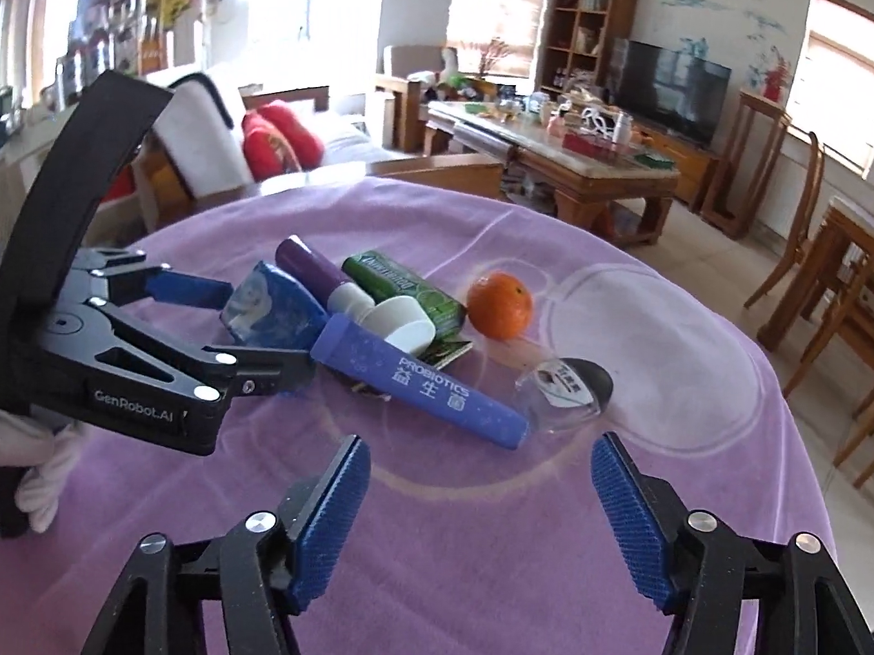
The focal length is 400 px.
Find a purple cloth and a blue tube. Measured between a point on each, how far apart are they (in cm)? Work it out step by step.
Purple cloth: at (479, 614), depth ≈ 11.9 cm
Blue tube: at (343, 346), depth ≈ 14.8 cm
Gap in the image plane ≈ 10.8 cm
Depth gap = 14.8 - 11.9 = 2.9 cm
Distance = √(gap in the image plane² + depth gap²) = √(10.8² + 2.9²) = 11.2 cm
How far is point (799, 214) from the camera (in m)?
1.351
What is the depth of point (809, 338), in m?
1.657
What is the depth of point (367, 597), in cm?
11.9
